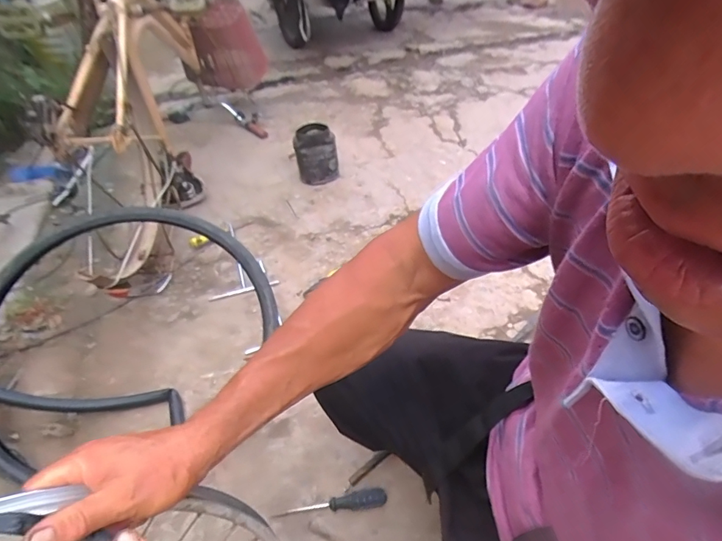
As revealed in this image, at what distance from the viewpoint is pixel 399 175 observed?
1601 millimetres

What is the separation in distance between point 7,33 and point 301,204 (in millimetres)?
848

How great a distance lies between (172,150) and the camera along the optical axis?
1.648 meters

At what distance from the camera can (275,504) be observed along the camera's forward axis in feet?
2.506

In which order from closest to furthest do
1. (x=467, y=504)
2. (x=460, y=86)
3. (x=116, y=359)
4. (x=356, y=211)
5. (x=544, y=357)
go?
(x=544, y=357) → (x=467, y=504) → (x=116, y=359) → (x=356, y=211) → (x=460, y=86)

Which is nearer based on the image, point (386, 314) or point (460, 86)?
point (386, 314)

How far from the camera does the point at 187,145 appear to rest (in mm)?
1734

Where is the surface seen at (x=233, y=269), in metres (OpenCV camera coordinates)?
(-0.364, -0.002, 1.255)

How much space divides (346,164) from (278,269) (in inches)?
23.76

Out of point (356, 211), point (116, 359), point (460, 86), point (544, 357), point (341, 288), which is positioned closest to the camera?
point (544, 357)

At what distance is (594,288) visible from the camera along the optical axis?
0.260m

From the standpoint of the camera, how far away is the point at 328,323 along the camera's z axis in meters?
0.392

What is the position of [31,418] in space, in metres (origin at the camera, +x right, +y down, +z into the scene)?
(-0.668, 0.301, 0.895)

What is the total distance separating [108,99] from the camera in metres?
2.270

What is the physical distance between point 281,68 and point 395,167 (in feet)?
4.160

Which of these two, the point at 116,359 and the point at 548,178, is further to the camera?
the point at 116,359

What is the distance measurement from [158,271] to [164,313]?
0.499 feet

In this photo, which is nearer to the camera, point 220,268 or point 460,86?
point 220,268

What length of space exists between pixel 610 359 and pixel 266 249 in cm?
115.9

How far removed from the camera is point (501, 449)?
436 mm

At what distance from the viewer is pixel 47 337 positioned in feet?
3.508

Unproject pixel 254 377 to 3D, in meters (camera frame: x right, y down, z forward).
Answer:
(-0.091, 0.092, 0.379)

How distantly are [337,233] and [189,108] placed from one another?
1206mm
